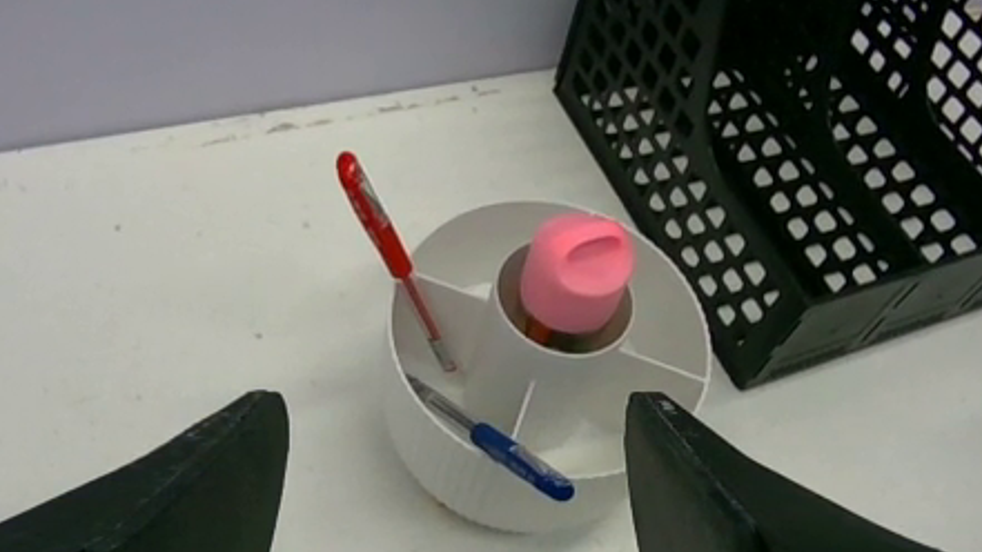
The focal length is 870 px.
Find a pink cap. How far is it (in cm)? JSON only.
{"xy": [577, 270], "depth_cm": 33.6}
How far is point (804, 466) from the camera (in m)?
0.481
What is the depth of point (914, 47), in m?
0.527
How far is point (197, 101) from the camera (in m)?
0.535
